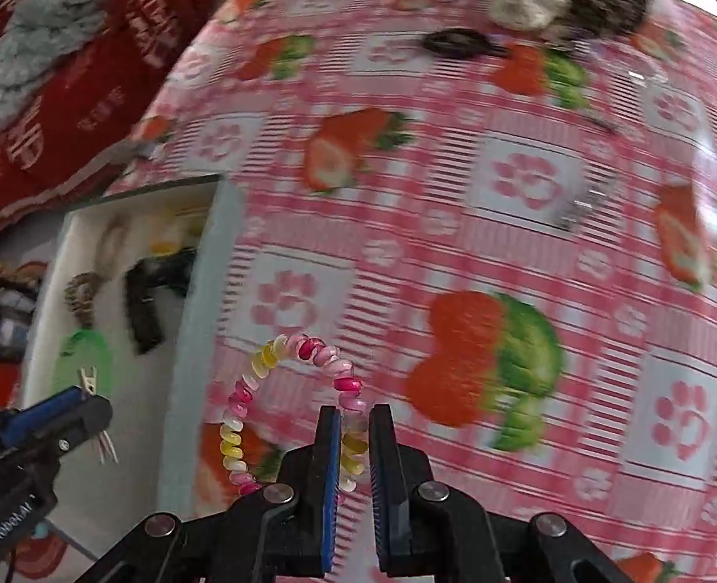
The depth of pixel (496,343) is 7.9 inches.
The distance between the camera and pixel (62,303) comes out to 11.8 inches.
The estimated depth of pixel (571,396) from the camera is 7.1 inches.
Looking through the camera, pixel (551,194) is about 8.7 inches away.
Pixel (555,402) appears at a camera distance of 7.1 inches.
